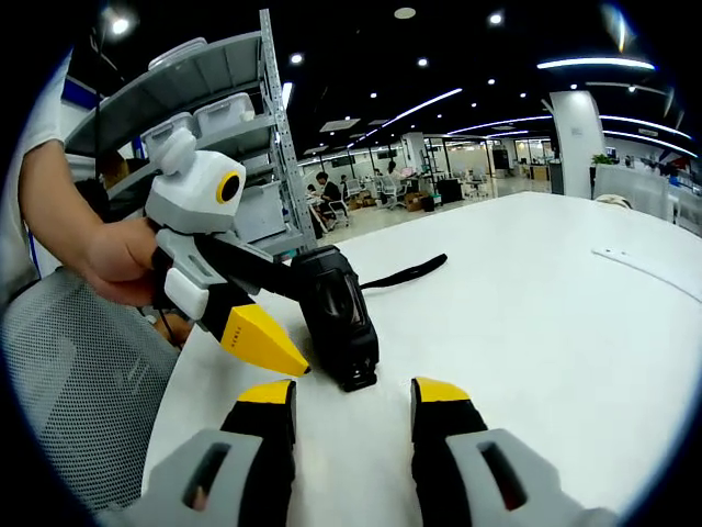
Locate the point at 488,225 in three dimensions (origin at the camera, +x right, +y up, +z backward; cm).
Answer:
(27.5, 9.5, -41.5)

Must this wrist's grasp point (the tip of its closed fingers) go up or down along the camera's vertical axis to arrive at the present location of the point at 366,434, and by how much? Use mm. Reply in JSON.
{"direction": "down", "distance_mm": 33}

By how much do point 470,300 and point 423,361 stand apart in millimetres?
91

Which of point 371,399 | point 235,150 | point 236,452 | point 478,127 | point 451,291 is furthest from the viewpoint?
point 478,127

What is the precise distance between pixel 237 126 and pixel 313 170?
517.0 centimetres

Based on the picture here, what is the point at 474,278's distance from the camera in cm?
24.4

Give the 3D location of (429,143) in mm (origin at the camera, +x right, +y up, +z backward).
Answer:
(1963, 3381, -5225)

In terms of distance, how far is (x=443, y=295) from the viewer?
0.230m

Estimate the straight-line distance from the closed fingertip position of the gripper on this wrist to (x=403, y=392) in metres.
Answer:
0.033

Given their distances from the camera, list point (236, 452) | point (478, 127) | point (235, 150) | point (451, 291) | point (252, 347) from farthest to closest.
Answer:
point (478, 127), point (235, 150), point (451, 291), point (252, 347), point (236, 452)

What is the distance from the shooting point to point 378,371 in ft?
0.517

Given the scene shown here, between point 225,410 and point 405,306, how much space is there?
19.3cm

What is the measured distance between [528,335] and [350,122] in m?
5.899

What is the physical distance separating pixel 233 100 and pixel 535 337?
4.303ft

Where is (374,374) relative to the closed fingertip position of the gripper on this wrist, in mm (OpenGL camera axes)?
(9, -8, -22)

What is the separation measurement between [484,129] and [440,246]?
694.8 centimetres

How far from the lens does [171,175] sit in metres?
0.123

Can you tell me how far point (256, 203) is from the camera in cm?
101.6

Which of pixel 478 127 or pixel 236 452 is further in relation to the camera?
pixel 478 127

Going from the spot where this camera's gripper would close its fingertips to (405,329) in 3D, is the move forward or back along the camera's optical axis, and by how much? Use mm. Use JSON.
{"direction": "forward", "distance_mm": 70}

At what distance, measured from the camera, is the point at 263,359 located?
109 mm

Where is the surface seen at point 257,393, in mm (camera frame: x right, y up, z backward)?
(-42, -53, -85)

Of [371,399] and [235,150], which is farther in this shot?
[235,150]

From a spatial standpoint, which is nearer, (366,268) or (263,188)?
(366,268)

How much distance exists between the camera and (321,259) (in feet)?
0.531

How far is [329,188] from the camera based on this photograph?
15.758 feet

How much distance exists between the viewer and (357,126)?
514.4 cm
